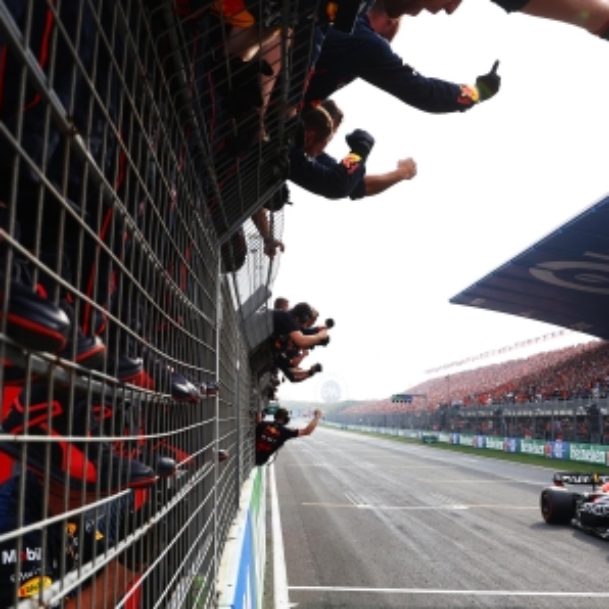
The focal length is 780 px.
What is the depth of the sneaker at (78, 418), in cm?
134.2
